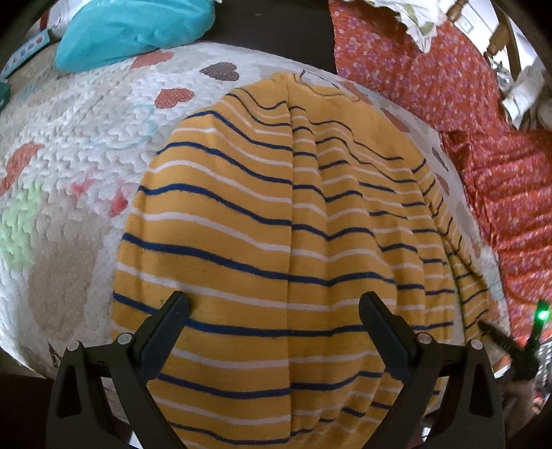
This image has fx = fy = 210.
Which would the camera see as farther away: the yellow sweater at (276, 207) or the point at (215, 185)?
Answer: The yellow sweater at (276, 207)
